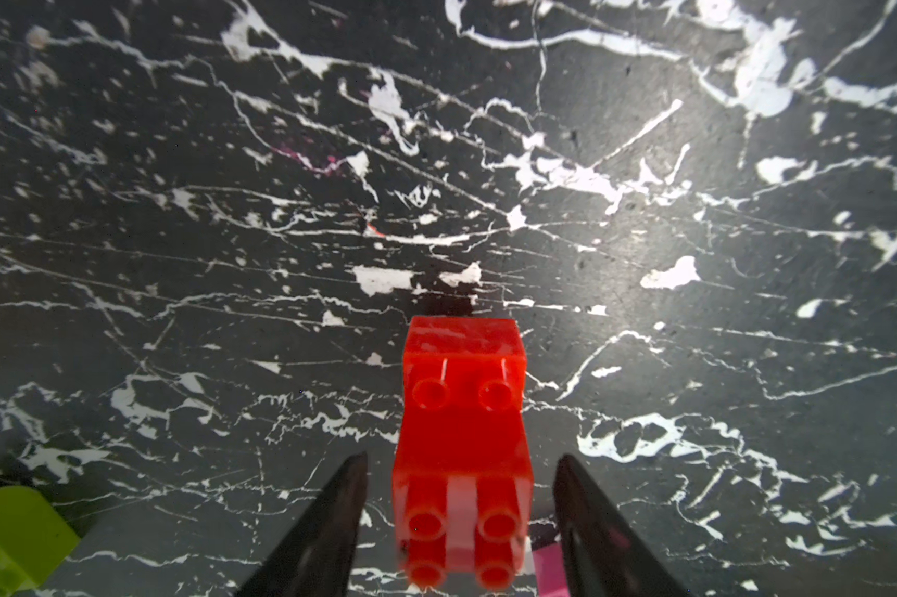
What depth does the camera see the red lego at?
8 cm.
